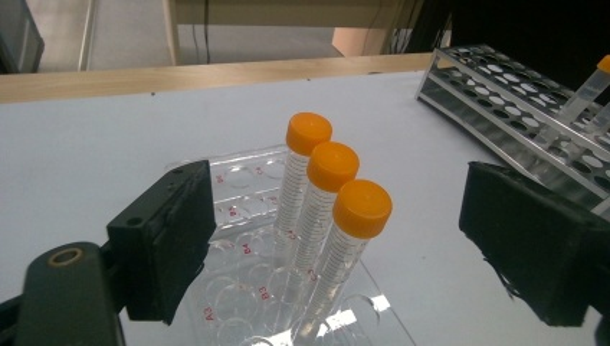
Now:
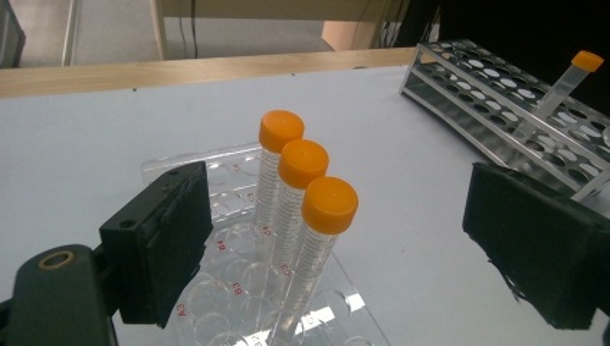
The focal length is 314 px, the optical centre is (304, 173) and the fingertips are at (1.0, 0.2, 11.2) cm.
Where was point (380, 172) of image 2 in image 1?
[399, 177]
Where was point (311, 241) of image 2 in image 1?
[342, 245]
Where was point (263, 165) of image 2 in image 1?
[289, 167]
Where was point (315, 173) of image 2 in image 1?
[346, 176]
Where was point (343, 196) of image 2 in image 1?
[377, 199]
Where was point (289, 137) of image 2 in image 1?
[318, 140]
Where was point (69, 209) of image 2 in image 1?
[88, 210]
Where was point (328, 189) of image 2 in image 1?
[362, 192]
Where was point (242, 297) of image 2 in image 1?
[267, 302]
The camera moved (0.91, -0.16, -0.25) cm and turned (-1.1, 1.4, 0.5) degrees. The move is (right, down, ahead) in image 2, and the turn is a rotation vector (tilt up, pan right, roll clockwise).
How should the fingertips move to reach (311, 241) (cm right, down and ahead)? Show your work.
In image 1: (342, 245)
Lens distortion: small
Corrected for the turn = (342, 245) rotated by (1.1, -1.4, -0.5) degrees = (335, 238)
Shift in x = 335 - 311 = 24 px
Pixels from centre = 335 - 304 = 31 px
Depth = (focal length * move right - pixels from centre * move ahead) / shift = (314 * 0.91 - 31 * (-0.25)) / 24 = (285.74 - (-7.75)) / 24 = 293.49 / 24 = 12.2 cm
Right of the camera = (x - centre x) * depth / focal length = (311 - 304) * 12.2 / 314 = 0.3 cm
Down from the camera = (y - centre y) * depth / focal length = (241 - 173) * 12.2 / 314 = 2.6 cm
From the fingertips = (right, down, depth) - fingertips = (0.3, 2.6, 12.2) - (1.0, 0.2, 11.2) = (-0.7, 2.4, 1.0) cm
Between the fingers? no
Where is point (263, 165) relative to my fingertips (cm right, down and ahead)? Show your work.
In image 1: (289, 167)
Lens distortion: small
Corrected for the turn = (289, 167) rotated by (1.1, -1.4, -0.5) degrees = (281, 161)
Shift in x = 281 - 263 = 18 px
Pixels from centre = 281 - 304 = -23 px
Depth = (focal length * move right - pixels from centre * move ahead) / shift = (314 * 0.91 - (-23) * (-0.25)) / 18 = (285.74 - 5.75) / 18 = 279.99 / 18 = 15.6 cm
Right of the camera = (x - centre x) * depth / focal length = (263 - 304) * 15.6 / 314 = -2.0 cm
Down from the camera = (y - centre y) * depth / focal length = (165 - 173) * 15.6 / 314 = -0.4 cm
From the fingertips = (right, down, depth) - fingertips = (-2.0, -0.4, 15.6) - (1.0, 0.2, 11.2) = (-3.0, -0.6, 4.4) cm
Between the fingers? no
